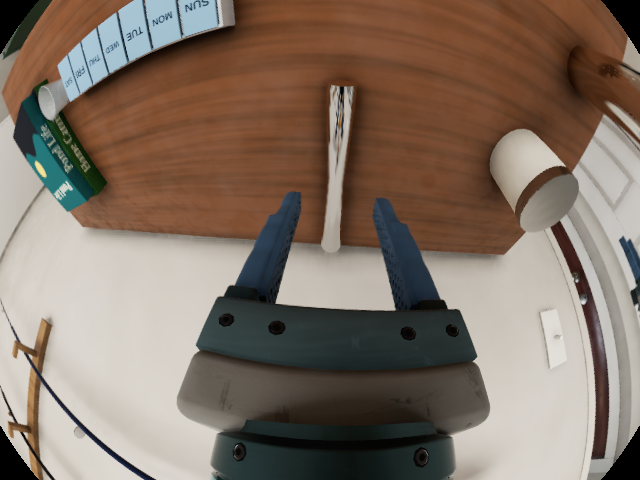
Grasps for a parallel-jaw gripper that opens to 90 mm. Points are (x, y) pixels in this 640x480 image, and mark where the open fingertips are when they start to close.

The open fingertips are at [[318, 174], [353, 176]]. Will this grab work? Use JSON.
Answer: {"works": true}

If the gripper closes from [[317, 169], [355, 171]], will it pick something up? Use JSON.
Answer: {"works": true}

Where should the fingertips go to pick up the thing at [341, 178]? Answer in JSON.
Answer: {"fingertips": [[317, 180], [354, 182]]}

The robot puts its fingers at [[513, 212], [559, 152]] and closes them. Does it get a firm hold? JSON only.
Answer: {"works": true}

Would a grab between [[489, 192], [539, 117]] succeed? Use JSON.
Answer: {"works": false, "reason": "slips"}

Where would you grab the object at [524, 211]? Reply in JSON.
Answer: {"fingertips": [[508, 209], [563, 158]]}

